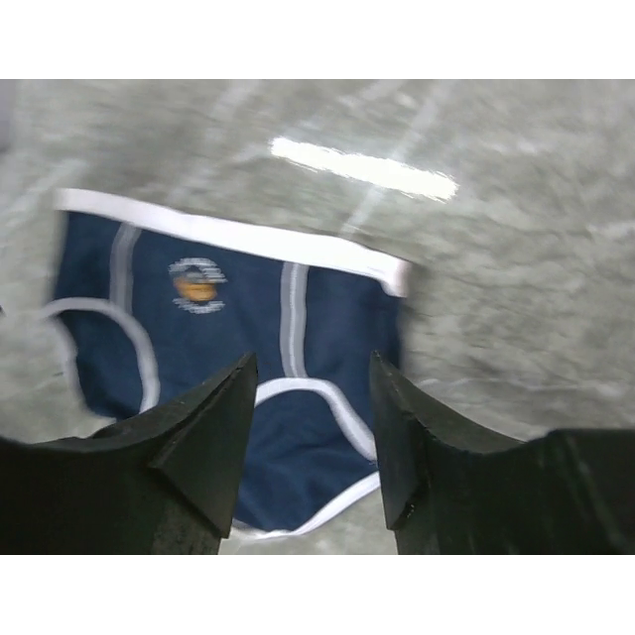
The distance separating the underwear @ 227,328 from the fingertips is 4.4 in.
